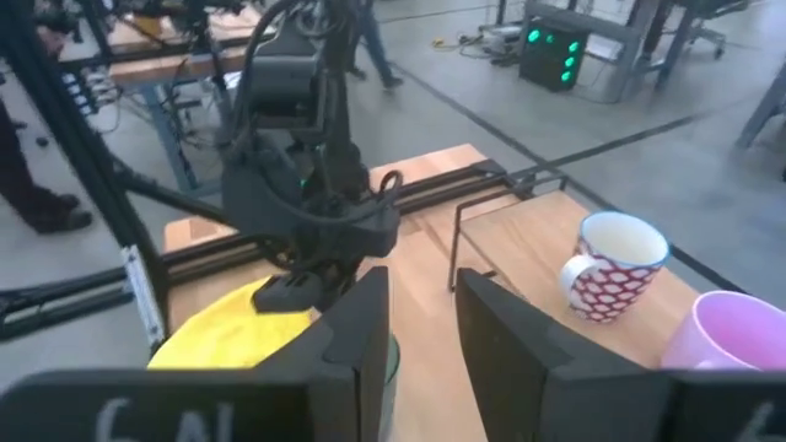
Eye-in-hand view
[request] Give me the range from the camera to the yellow cloth at (230, 337). Report lengths in m. Roughly is fine. Reply in plain English.
[reply] 0.60 m or so.
[request] Let me know the length of the mug at (620, 253). Report lengths in m. Roughly is fine. Reply in plain English.
[reply] Somewhere around 0.13 m.
[request] Measure how far the mug at (620, 253) and the yellow cloth at (230, 337) are from each other. Report lengths in m. Roughly is fine. Reply in plain English.
[reply] Roughly 0.54 m in a straight line.
